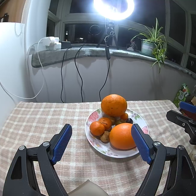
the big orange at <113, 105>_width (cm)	7.1
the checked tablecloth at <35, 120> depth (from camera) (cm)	25.1
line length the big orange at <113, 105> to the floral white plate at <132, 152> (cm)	12.6
